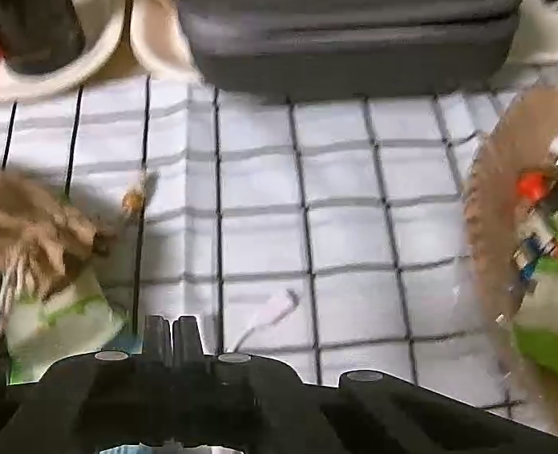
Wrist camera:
Operator: Quick one: depth of the grey case @ 346,5? I need it in metres.
Robot: approx. 0.303 meters
Operator: How far off is the green-and-white tissue pack @ 66,319 from whoever took this picture? I need it in metres.
Robot: approx. 0.267 meters
Operator: The woven tray @ 491,173 vs the spot at 114,11: is the first one nearer the camera? Write 1 for yes and 0 for no.
Robot: 1
Operator: 0.18 meters: is the spot at 135,211 farther than that from the camera? Write 1 for yes and 0 for no.
Robot: 1
